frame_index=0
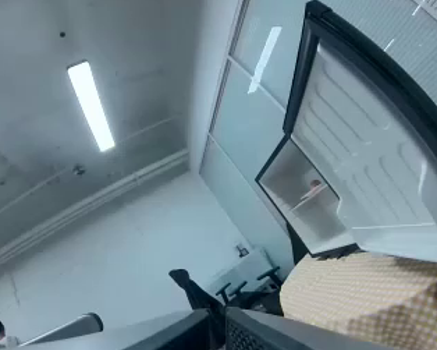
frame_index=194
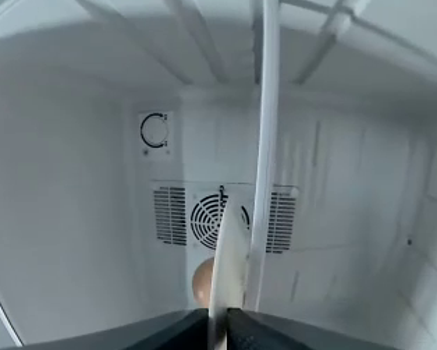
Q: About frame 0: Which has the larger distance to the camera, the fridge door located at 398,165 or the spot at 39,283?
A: spot at 39,283
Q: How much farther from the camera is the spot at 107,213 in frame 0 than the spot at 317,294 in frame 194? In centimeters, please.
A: 302
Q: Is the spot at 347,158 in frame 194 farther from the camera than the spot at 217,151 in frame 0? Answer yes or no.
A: no
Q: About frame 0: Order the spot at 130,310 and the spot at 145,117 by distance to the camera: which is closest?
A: spot at 130,310
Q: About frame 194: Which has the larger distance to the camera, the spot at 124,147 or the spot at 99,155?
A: spot at 124,147
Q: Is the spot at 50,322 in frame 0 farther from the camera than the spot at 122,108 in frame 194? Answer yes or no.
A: yes
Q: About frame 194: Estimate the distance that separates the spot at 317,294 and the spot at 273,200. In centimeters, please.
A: 16
